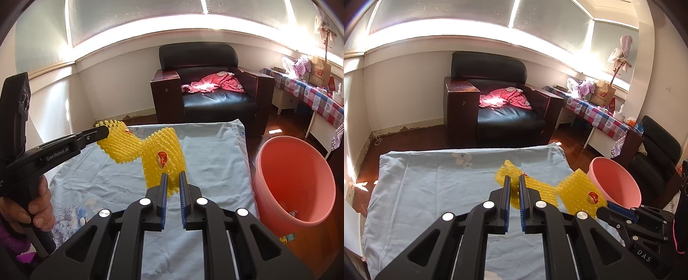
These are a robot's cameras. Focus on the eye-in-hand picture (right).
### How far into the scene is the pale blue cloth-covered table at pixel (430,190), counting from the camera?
223 mm

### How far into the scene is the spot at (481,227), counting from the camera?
61 mm

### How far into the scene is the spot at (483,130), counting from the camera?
811 mm

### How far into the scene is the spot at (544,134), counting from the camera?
1160 mm

